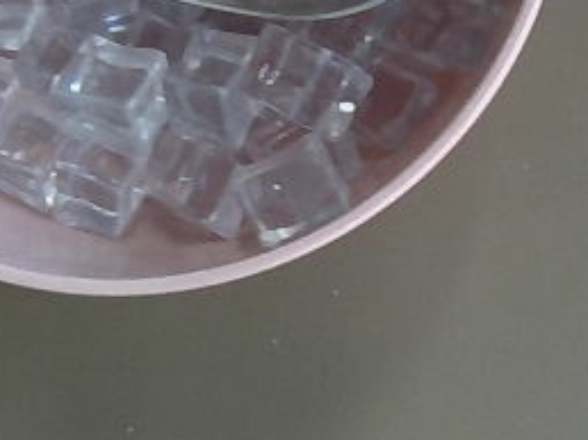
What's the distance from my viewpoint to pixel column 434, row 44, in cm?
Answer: 26.9 cm
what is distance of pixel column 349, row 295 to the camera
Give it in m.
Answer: 0.327 m
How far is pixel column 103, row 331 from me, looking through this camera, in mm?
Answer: 333 mm
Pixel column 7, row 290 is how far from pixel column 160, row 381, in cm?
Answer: 5.6 cm
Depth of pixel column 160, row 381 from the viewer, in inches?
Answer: 13.0 in
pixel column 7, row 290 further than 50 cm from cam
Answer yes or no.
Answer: no
